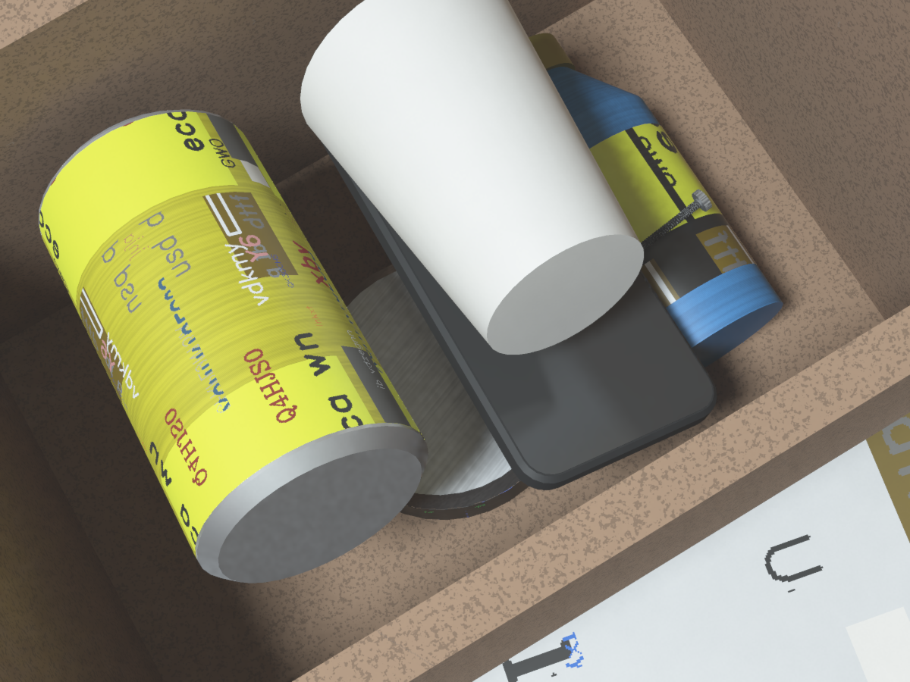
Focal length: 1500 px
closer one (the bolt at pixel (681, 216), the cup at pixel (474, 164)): the cup
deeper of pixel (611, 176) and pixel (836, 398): pixel (611, 176)
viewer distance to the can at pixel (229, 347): 376mm
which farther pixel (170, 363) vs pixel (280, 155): pixel (280, 155)
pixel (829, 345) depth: 516mm
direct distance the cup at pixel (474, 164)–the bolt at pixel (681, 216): 108mm
